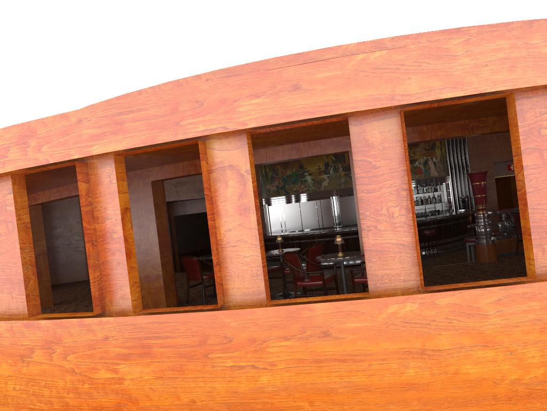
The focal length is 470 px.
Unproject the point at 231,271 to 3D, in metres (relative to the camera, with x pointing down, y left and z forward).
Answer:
(0.52, 0.37, 4.15)

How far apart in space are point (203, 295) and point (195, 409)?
3740 mm

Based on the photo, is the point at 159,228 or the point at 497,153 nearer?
the point at 159,228

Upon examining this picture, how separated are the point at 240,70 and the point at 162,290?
11.4 ft

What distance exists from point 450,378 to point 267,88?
2677 millimetres

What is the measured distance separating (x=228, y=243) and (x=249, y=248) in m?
0.20

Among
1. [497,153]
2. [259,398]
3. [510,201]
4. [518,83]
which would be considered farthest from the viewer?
[510,201]

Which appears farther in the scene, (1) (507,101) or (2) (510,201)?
(2) (510,201)

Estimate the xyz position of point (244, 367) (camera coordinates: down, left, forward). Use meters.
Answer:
(1.29, 0.24, 3.92)

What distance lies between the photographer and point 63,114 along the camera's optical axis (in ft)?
14.3

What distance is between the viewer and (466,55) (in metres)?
3.58

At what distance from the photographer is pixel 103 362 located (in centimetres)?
432

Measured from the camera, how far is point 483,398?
3.61 meters

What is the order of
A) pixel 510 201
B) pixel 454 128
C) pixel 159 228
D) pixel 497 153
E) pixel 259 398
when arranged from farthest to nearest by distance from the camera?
pixel 510 201
pixel 497 153
pixel 159 228
pixel 454 128
pixel 259 398

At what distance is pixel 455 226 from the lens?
13692mm

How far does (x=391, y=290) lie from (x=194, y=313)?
1666mm

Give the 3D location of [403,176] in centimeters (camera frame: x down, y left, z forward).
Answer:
(-29, -106, 386)

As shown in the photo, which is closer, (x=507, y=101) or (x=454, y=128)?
(x=507, y=101)

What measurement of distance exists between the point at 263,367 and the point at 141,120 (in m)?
2.33

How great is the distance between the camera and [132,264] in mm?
4342

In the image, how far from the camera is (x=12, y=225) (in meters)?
4.97

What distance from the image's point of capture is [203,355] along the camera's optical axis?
13.2 ft

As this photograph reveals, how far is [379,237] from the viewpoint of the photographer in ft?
12.8
